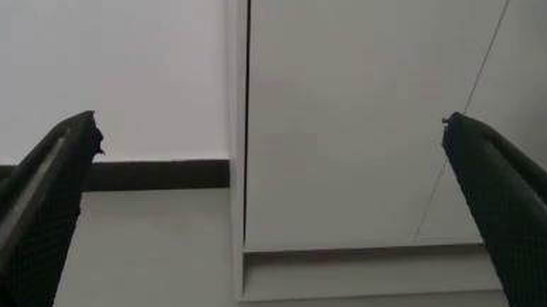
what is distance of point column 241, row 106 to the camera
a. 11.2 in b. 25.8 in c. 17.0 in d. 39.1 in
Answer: c.
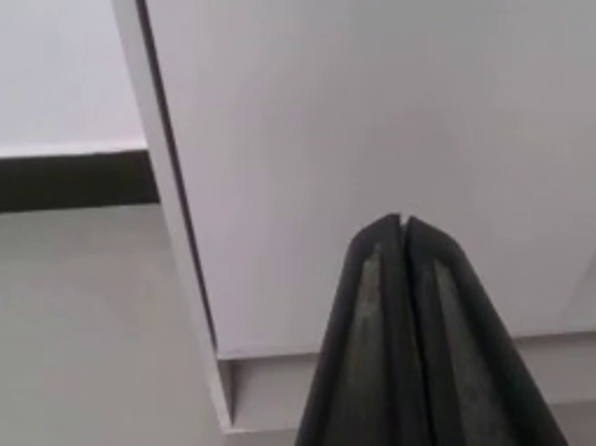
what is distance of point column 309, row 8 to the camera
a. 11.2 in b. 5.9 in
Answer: a.
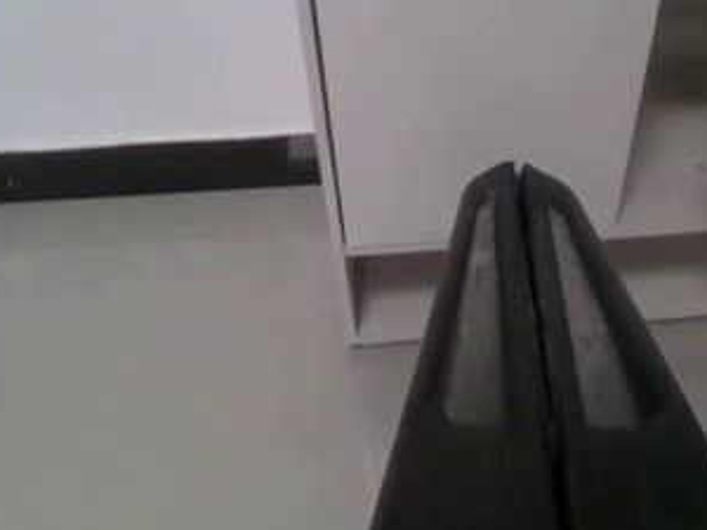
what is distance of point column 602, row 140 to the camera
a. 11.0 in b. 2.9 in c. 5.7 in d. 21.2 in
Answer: d.
